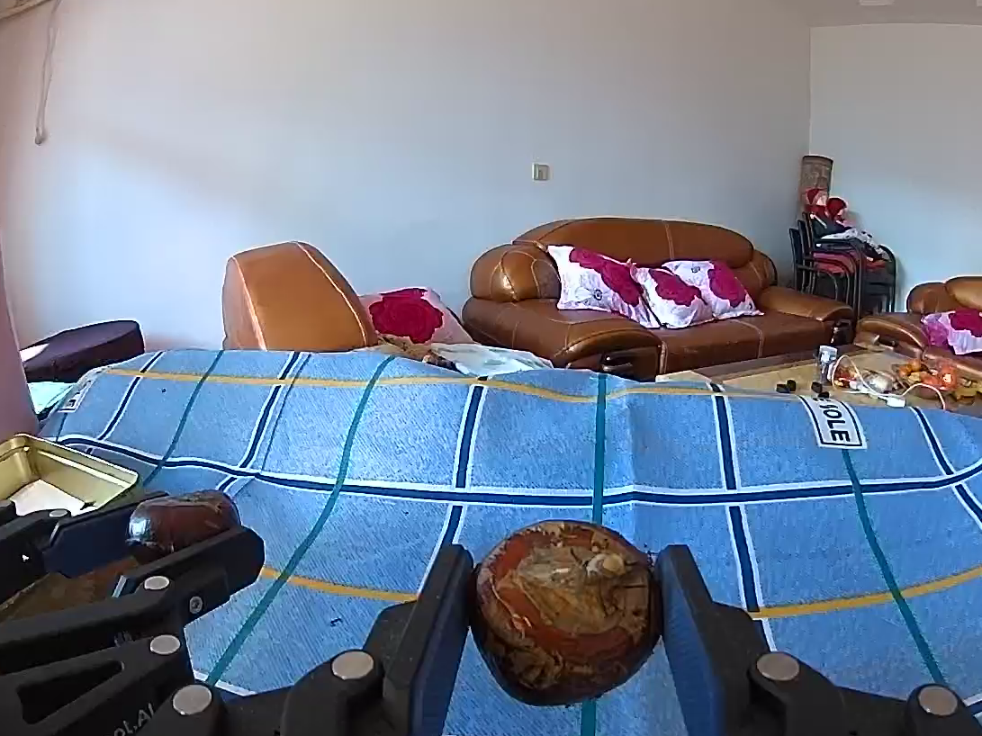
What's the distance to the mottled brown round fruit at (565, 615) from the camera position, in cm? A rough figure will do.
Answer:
Its depth is about 10 centimeters.
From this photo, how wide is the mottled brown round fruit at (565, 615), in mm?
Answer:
38 millimeters wide.
